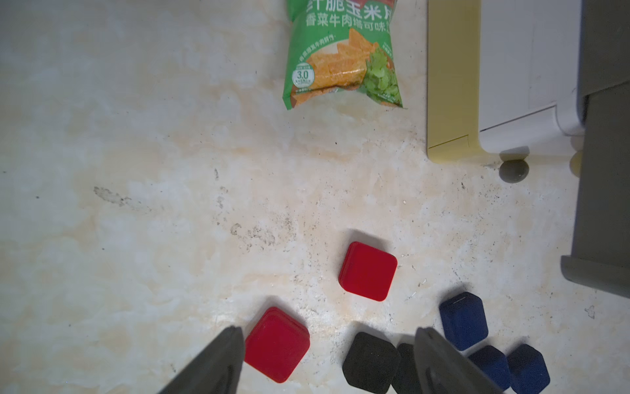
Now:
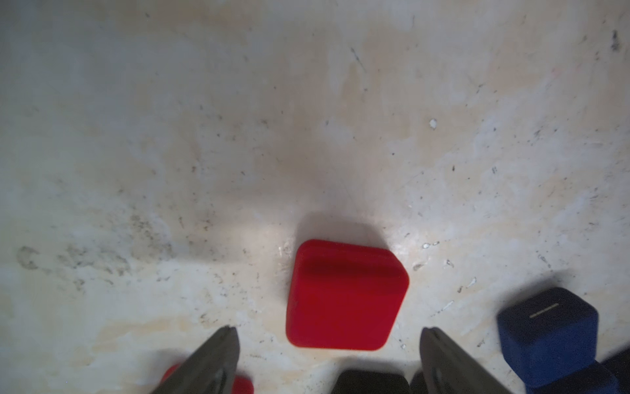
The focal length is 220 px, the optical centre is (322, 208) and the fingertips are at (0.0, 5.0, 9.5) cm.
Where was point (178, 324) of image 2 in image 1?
[282, 280]
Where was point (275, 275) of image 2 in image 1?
[335, 259]
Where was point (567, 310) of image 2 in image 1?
[469, 298]
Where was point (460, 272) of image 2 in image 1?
[418, 274]
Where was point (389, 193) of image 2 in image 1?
[388, 227]
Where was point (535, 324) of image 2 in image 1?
[455, 305]
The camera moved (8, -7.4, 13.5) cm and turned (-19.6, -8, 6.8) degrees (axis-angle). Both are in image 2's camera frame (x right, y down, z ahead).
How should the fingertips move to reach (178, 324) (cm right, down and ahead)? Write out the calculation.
In image 1: (282, 280)
Lens distortion: small
Without the rotation = (282, 280) rotated by (19.6, 8, -6.8) degrees = (318, 204)
Parallax in x = 318 - 178 = 140 px
Pixels from centre = 318 - 322 = -4 px
Depth = (focal length × move right - pixels from centre × move ahead) / parallax = (220 × 8 - (-4) × 13.5) / 140 = (1760 - (-54)) / 140 = 1814 / 140 = 13.0 cm
Right of the camera ≈ -8.5 cm
Down from the camera ≈ 6.4 cm
From the fingertips = (right, down, depth) - fingertips = (-8.5, 6.4, 13.0) - (0.0, 5.0, 9.5) = (-8.5, 1.4, 3.5) cm
Is that point where the fingertips would close? no
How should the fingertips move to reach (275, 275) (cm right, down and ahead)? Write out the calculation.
In image 1: (335, 259)
Lens distortion: small
Without the rotation = (335, 259) rotated by (19.6, 8, -6.8) degrees = (367, 179)
Parallax in y = 179 - 275 = -96 px
Pixels from centre = 179 - 208 = -29 px
Depth = (focal length × move down - pixels from centre × move ahead) / parallax = (220 × (-7.4) - (-29) × 13.5) / (-96) = (-1628 - (-391.5)) / (-96) = -1236.5 / (-96) = 12.9 cm
Right of the camera ≈ -2.7 cm
Down from the camera ≈ 3.7 cm
From the fingertips = (right, down, depth) - fingertips = (-2.7, 3.7, 12.9) - (0.0, 5.0, 9.5) = (-2.7, -1.3, 3.4) cm
Is that point where the fingertips would close? no
